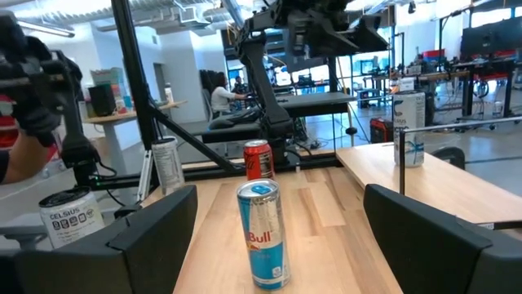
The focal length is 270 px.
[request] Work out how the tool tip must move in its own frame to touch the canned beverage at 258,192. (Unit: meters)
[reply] 0.014 meters left; 0.104 meters down; 0.183 meters forward
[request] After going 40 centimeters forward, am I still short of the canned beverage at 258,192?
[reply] no
